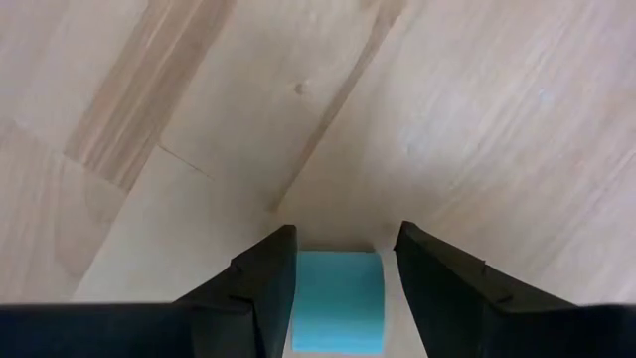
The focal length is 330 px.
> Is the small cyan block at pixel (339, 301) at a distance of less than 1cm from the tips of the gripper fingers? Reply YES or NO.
NO
